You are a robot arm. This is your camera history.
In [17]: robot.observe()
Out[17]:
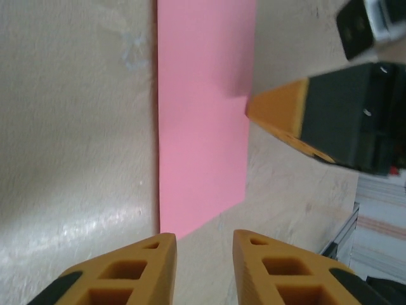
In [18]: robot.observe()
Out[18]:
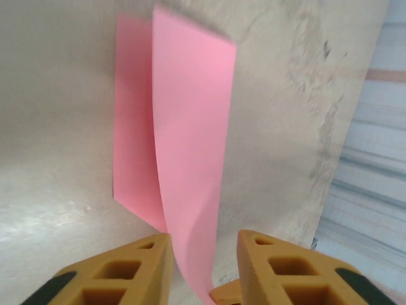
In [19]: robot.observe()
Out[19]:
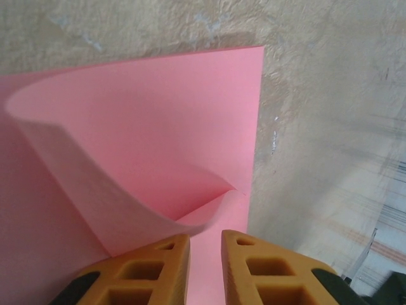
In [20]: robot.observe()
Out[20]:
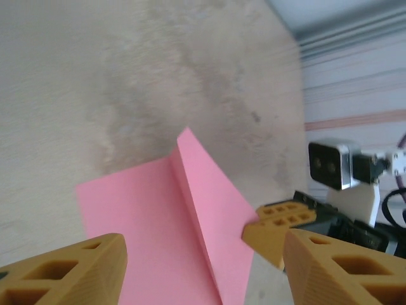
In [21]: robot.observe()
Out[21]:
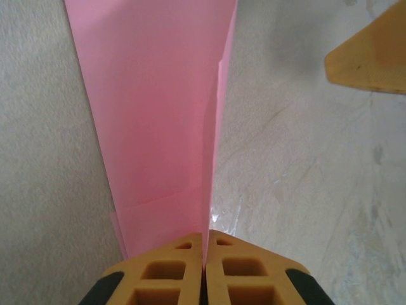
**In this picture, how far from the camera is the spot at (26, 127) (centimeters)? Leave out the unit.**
8.4

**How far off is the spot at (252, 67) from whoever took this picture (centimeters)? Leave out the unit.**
15.2

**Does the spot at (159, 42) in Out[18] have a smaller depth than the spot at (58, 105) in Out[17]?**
no

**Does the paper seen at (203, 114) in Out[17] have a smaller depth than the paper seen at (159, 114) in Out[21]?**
no

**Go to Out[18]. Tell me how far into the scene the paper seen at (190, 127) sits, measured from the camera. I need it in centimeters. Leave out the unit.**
17.8

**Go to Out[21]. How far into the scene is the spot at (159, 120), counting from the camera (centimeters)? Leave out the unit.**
11.2

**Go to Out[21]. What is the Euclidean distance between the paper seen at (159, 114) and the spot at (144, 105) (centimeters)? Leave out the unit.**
0.8

